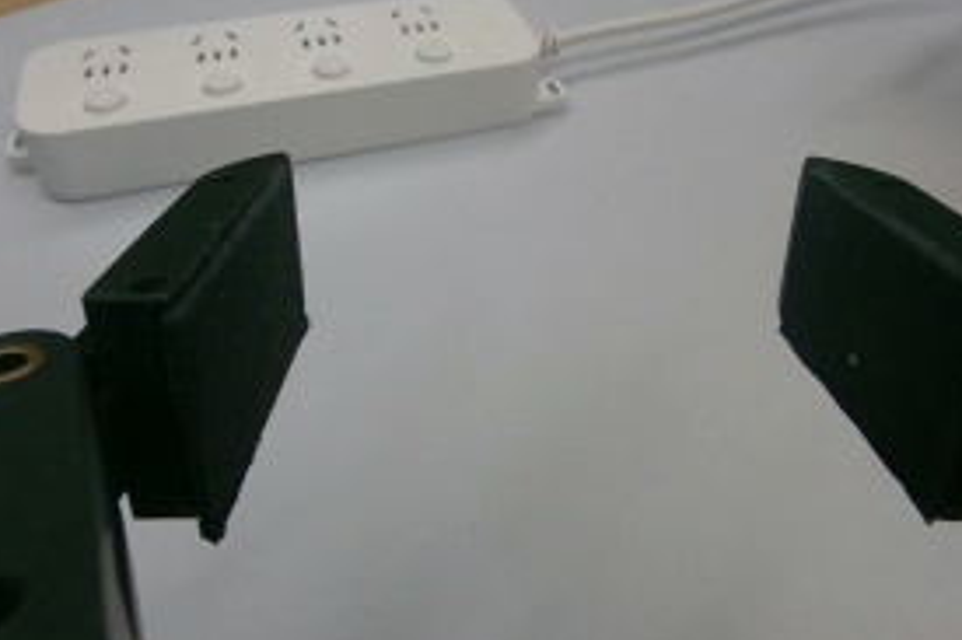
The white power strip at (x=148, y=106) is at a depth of 27.7 centimeters.
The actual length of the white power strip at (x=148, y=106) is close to 20.1 centimeters.
